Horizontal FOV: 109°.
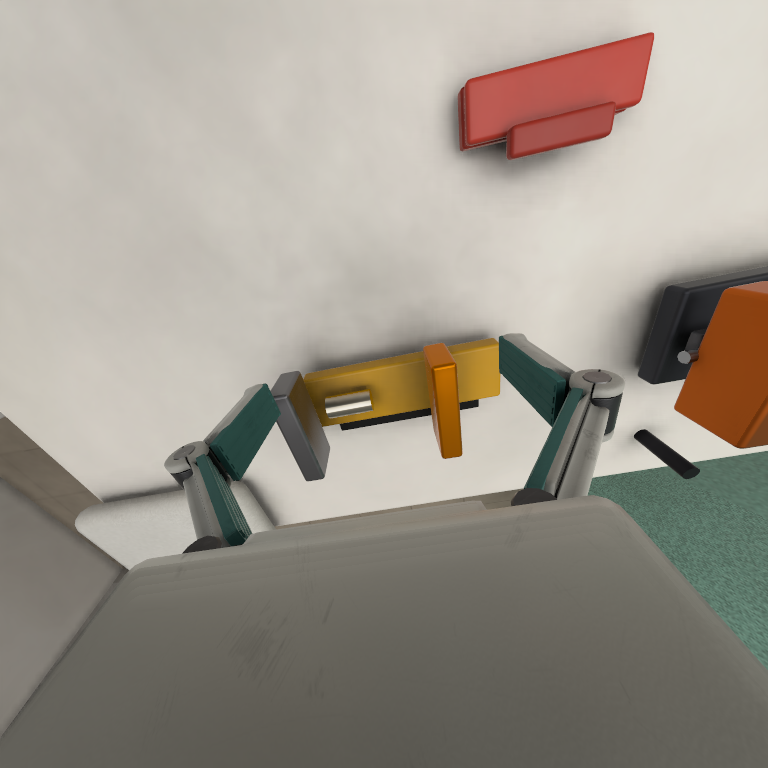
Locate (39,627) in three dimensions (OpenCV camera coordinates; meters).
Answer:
(-1.720, 1.215, 1.357)

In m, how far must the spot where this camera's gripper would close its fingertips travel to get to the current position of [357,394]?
0.071

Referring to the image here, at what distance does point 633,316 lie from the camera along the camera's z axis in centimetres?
25.2

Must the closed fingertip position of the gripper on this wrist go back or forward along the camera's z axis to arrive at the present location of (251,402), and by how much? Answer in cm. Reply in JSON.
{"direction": "back", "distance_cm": 1.9}

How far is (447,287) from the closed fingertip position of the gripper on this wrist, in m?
0.114

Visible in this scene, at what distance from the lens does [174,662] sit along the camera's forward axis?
0.129ft

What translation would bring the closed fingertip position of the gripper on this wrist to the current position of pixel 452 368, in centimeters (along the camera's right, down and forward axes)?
(4.8, -0.6, 1.3)

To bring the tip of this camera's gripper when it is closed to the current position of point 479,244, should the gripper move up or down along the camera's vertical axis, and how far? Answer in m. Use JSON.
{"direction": "up", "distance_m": 0.107}

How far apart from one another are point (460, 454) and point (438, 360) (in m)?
0.087

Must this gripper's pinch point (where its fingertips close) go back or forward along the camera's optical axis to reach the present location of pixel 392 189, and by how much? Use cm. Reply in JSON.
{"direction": "forward", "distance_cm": 2.5}

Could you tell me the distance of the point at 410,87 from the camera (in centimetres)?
17.1

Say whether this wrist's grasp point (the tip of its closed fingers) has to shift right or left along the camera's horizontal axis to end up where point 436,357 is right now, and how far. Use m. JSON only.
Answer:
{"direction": "right", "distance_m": 0.039}

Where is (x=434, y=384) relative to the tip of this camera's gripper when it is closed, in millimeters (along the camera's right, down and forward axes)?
(37, 5, 20)

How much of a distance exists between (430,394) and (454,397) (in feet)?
0.100

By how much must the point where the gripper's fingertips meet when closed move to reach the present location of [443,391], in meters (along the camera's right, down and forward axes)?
(0.044, 0.010, 0.022)

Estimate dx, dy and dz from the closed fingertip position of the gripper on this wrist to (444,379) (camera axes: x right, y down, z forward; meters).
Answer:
(0.043, 0.001, 0.017)

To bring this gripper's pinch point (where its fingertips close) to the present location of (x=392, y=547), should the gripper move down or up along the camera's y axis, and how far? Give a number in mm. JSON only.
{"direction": "down", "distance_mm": 33}

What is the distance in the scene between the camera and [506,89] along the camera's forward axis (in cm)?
15.8

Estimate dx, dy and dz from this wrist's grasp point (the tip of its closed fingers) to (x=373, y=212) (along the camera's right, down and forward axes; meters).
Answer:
(-0.007, -0.124, 0.032)

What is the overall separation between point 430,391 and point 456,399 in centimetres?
2.7
